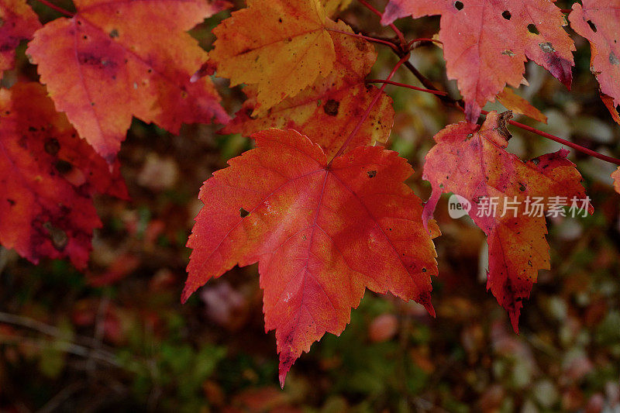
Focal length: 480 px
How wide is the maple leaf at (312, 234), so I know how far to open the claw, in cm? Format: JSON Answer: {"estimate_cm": 7.5}
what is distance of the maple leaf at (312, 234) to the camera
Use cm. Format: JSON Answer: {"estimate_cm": 15.3}
